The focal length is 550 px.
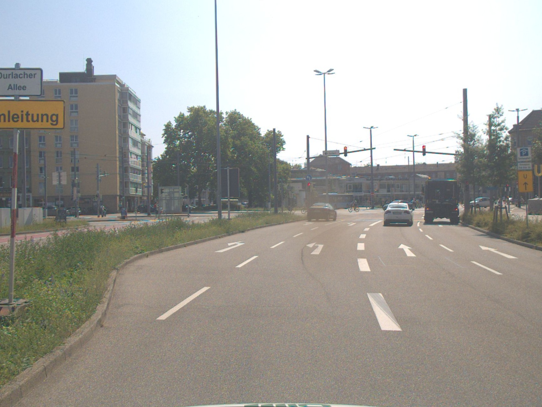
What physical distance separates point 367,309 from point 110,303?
3757 millimetres

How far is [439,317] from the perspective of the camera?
7.50 m

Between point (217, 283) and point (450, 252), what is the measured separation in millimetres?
9758

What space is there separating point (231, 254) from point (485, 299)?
340 inches

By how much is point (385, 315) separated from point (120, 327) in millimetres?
3566

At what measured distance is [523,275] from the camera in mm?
12035

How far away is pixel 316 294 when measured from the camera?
9355 mm

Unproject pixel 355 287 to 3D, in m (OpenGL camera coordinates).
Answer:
(1.57, -1.48, -10.24)

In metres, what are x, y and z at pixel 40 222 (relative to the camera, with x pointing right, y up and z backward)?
(-14.26, -1.11, -33.49)

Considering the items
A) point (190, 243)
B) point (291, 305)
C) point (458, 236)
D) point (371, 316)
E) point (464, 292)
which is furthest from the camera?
point (458, 236)

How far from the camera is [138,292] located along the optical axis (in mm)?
9299

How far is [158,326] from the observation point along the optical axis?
6.74 meters

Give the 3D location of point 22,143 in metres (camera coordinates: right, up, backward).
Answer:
(-3.00, 0.69, -6.54)

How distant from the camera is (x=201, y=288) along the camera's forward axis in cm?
989

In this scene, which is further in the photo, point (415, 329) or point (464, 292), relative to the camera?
point (464, 292)

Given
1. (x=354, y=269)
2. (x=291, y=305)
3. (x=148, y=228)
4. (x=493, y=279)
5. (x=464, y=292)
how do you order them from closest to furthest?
(x=291, y=305) < (x=464, y=292) < (x=493, y=279) < (x=354, y=269) < (x=148, y=228)

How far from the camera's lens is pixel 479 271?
12.7 m

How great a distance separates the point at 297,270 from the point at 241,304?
4.40m

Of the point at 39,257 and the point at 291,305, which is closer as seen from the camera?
the point at 291,305

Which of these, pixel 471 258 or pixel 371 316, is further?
pixel 471 258

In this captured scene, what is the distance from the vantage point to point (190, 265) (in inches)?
520

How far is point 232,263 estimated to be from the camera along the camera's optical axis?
1356 cm

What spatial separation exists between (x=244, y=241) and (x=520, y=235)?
36.4ft
